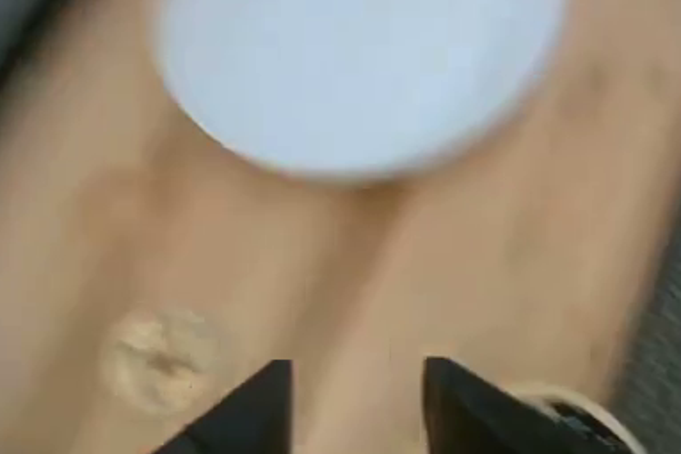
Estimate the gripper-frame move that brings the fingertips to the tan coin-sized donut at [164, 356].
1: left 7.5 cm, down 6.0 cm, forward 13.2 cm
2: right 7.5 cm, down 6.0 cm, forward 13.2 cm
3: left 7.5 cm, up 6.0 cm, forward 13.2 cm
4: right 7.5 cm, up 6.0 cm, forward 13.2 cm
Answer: 1
